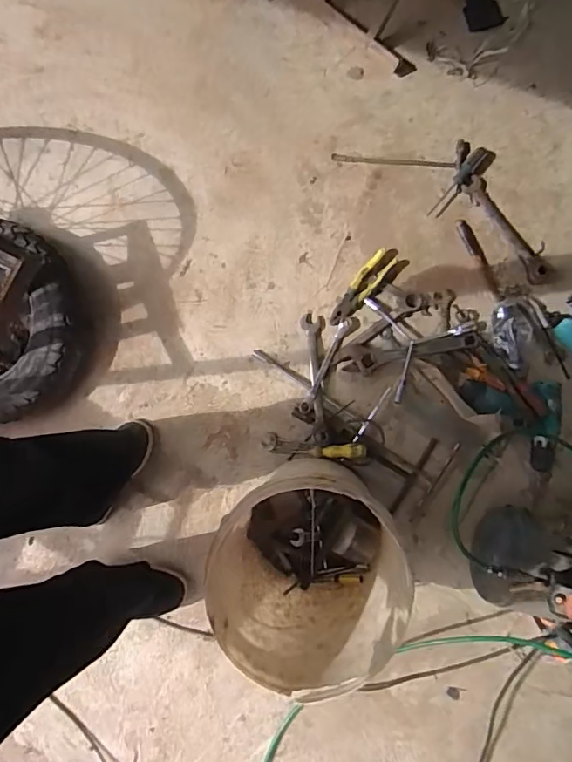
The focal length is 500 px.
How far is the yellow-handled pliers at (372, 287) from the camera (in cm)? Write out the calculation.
Edges: (398, 252), (330, 323)
True span across the view ≈ 21.2 cm
Span in the image = √((398 − 330)² + (323 − 252)²) = 98 px
Distance from the camera = focal length × true span / span in the image = 500 × 21.2 / 98 = 108.2 cm
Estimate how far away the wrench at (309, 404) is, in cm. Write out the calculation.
Edges: (311, 313), (314, 442)
True span across the view ≈ 27.4 cm
Span in the image = √((314 − 311)² + (442 − 313)²) = 129 px
Distance from the camera = focal length × true span / span in the image = 500 × 27.4 / 129 = 106.2 cm
